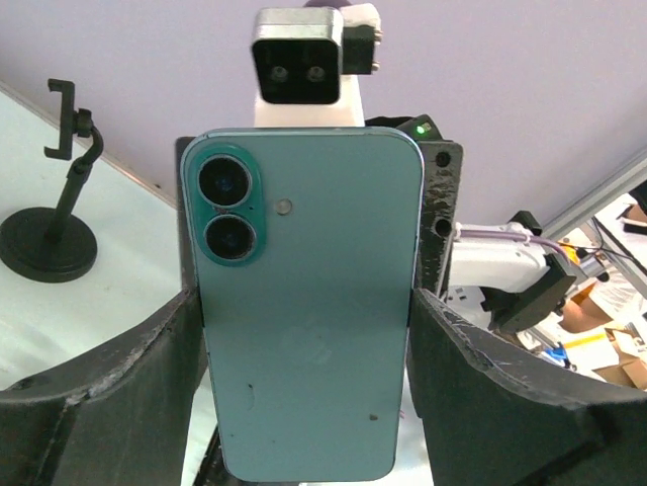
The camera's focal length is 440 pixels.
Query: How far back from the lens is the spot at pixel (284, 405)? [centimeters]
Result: 16.2 centimeters
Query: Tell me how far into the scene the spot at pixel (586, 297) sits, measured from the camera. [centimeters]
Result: 135.6 centimeters
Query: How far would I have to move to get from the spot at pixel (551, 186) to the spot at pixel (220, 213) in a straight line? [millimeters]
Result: 692 millimeters
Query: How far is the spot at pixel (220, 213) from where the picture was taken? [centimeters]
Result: 12.9 centimeters
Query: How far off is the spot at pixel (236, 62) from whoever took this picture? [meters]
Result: 0.668 meters
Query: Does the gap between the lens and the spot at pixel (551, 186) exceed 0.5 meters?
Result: yes
